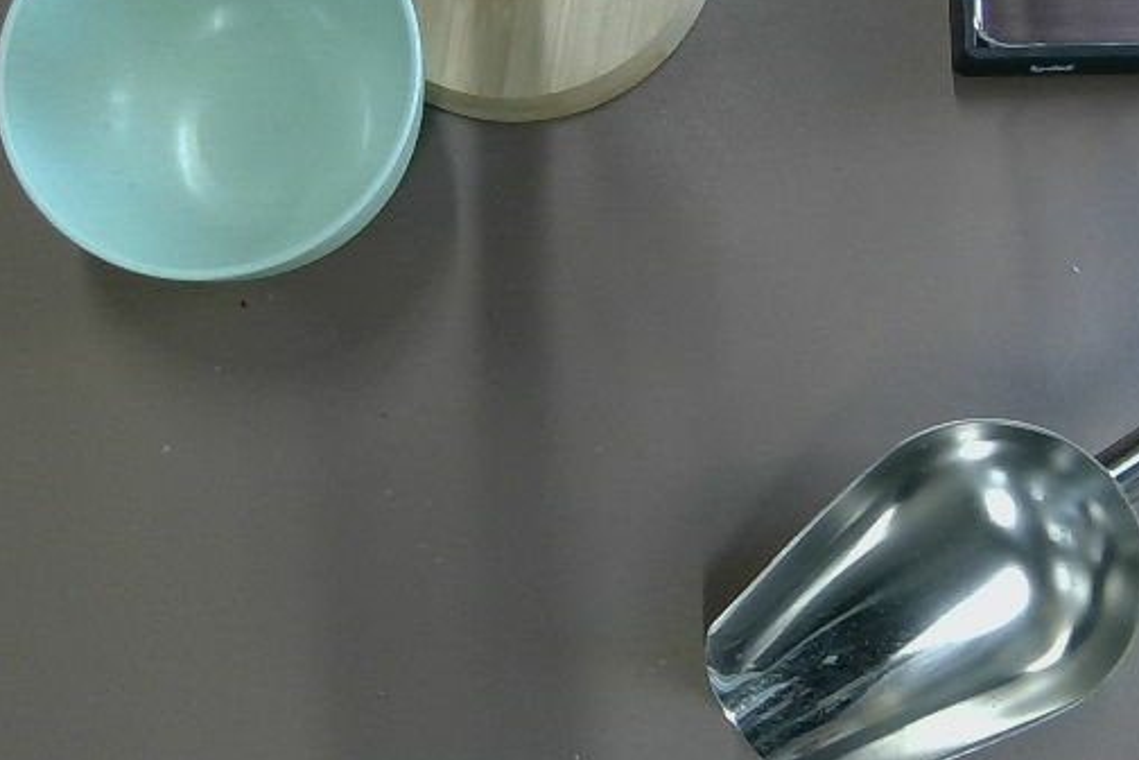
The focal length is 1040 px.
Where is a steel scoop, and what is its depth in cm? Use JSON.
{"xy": [963, 593], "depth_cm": 33.8}
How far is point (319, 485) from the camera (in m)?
0.37
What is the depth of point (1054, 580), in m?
0.34
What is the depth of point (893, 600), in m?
0.34
